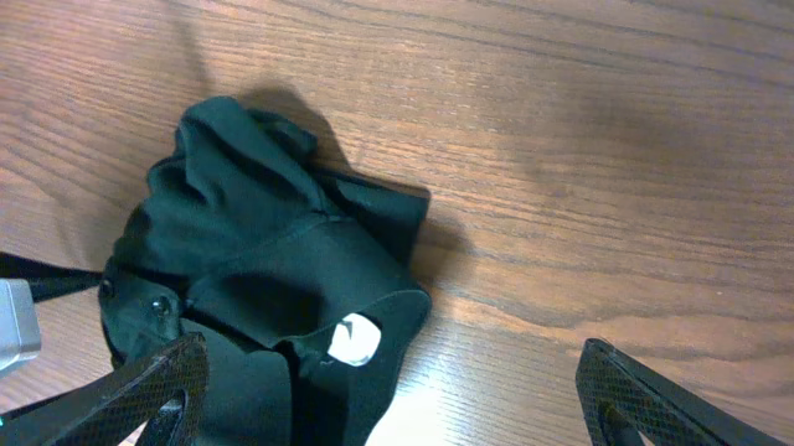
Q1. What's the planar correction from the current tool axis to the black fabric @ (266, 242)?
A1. 8.8 cm to the left and 5.6 cm down

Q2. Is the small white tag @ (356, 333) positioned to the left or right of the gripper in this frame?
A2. left

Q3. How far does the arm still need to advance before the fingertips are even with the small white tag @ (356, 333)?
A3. 13.6 cm

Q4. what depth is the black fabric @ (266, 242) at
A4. 27.4 cm

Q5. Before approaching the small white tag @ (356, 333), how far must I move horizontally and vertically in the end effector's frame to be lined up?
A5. 2.5 cm to the left and 10.4 cm down

